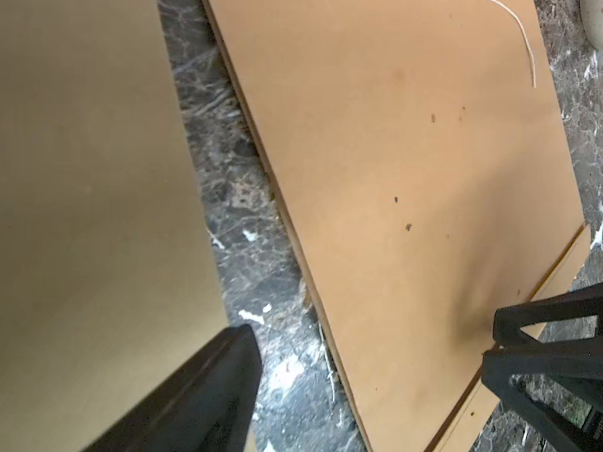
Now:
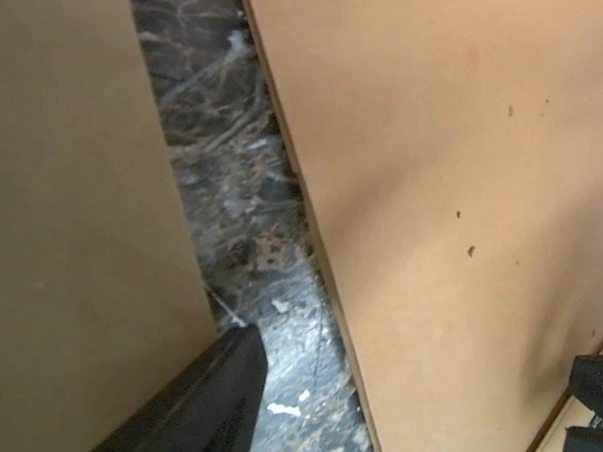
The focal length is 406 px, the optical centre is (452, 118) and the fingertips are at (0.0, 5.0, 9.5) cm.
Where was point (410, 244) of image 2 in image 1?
[359, 222]
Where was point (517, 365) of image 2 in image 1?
[449, 313]
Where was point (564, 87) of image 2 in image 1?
[477, 96]
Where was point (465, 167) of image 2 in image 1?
[398, 160]
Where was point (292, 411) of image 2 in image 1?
[257, 319]
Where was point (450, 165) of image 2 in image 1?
[386, 162]
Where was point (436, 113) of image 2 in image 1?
[372, 117]
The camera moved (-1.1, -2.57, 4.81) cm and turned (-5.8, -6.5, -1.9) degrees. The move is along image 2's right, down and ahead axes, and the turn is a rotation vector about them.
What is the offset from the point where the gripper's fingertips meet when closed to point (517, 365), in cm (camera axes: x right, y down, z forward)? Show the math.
In image 1: (449, 313)
Lens distortion: small
With the camera's turn undone = (449, 313) rotated by (5.8, 6.5, 1.9) degrees = (489, 266)
Parallax in y = 266 − 365 = -99 px
Pixels from centre = 266 − 118 = 148 px
Depth = (focal length × move down − pixels from centre × move ahead) / parallax = (406 × (-2.57) − 148 × 4.81) / (-99) = (-1043.42 − 711.88) / (-99) = -1755.3 / (-99) = 17.7 cm
Right of the camera ≈ 2.8 cm
Down from the camera ≈ 10.1 cm
Offset = (right, down, depth) − fingertips = (2.8, 10.1, 17.7) − (0.0, 5.0, 9.5) = (2.8, 5.1, 8.2) cm
Would closing now pinch that exact spot? no
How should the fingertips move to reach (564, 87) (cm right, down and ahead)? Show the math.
In image 1: (477, 96)
Lens distortion: small
With the camera's turn undone = (477, 96) rotated by (5.8, 6.5, 1.9) degrees = (526, 55)
Parallax in x = 526 − 564 = -38 px
Pixels from centre = 526 − 452 = 74 px
Depth = (focal length × move right − pixels from centre × move ahead) / parallax = (406 × (-1.1) − 74 × 4.81) / (-38) = (-446.6 − 355.94) / (-38) = -802.54 / (-38) = 21.1 cm
Right of the camera = (x − centre x) × depth / focal length = (564 − 452) × 21.1 / 406 = 5.8 cm
Down from the camera = (y − centre y) × depth / focal length = (87 − 118) × 21.1 / 406 = -1.6 cm
Offset = (right, down, depth) − fingertips = (5.8, -1.6, 21.1) − (0.0, 5.0, 9.5) = (5.8, -6.6, 11.6) cm
Would closing now pinch that exact spot? no
